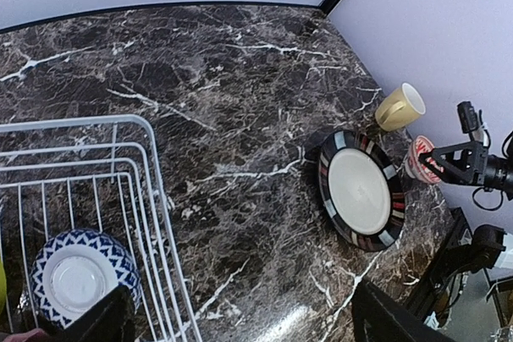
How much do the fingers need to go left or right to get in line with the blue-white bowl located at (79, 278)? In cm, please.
left: 13.5 cm

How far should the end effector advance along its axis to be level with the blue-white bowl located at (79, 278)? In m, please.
approximately 0.076 m

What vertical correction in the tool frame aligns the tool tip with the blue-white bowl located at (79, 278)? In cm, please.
down: 9.4 cm

